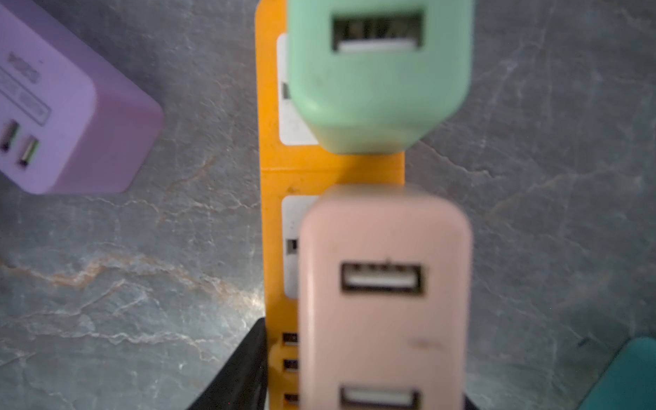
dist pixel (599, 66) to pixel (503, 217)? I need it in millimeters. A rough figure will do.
I get 69 mm.

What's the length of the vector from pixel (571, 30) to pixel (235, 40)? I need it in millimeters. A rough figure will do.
I get 144 mm.

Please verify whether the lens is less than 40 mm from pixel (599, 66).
no

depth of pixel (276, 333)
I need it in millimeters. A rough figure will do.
Depth: 86 mm.

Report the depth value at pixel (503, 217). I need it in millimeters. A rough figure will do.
Somewhere near 103 mm.

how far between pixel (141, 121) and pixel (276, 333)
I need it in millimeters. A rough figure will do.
Around 102 mm, point to point.

